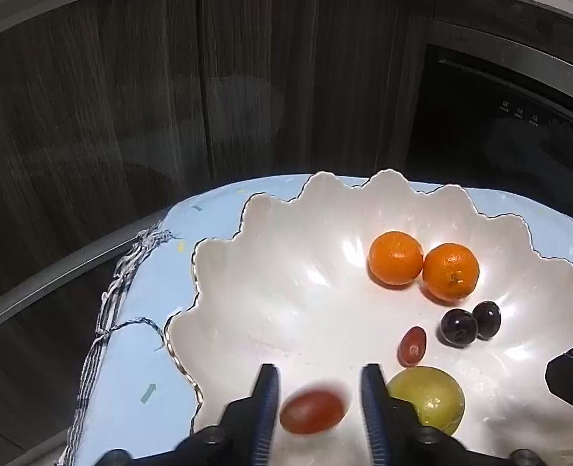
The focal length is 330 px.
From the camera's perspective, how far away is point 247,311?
21.5 cm

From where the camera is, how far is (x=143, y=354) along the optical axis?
0.700 ft

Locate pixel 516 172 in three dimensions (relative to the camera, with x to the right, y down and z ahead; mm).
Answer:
(383, -120, 461)

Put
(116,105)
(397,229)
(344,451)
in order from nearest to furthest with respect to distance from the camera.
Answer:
(344,451) → (397,229) → (116,105)

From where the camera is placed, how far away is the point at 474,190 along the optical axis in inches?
15.45

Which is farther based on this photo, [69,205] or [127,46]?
[69,205]

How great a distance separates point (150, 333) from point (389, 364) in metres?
0.176

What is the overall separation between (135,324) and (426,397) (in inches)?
8.27

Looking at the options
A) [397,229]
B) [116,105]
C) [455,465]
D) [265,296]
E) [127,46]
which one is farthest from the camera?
[116,105]

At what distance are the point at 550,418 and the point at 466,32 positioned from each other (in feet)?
1.853

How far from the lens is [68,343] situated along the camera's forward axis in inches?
16.83

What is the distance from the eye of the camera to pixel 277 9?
380 mm

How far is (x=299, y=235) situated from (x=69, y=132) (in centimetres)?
29.7

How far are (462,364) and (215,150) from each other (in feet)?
1.319

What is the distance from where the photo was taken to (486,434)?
0.152 meters

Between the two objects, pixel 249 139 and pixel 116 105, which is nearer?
pixel 116 105

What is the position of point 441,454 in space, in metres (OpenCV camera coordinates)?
(0.035, 0.050, 0.057)

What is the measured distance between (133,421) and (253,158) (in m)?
0.407

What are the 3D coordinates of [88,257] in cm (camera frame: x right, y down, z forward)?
(-27.8, 2.2, 40.4)

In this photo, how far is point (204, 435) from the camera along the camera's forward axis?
0.071m

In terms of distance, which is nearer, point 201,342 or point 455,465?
point 455,465

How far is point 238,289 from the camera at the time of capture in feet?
0.710

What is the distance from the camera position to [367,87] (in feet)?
1.809
